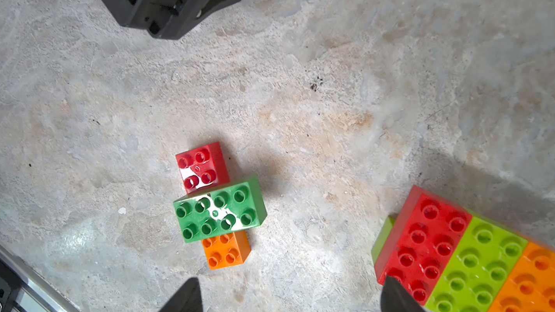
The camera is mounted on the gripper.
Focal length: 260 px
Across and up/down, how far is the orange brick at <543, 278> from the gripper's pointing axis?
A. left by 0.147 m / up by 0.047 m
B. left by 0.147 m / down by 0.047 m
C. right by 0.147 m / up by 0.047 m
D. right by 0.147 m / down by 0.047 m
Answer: D.
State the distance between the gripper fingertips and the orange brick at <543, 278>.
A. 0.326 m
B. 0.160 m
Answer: B.
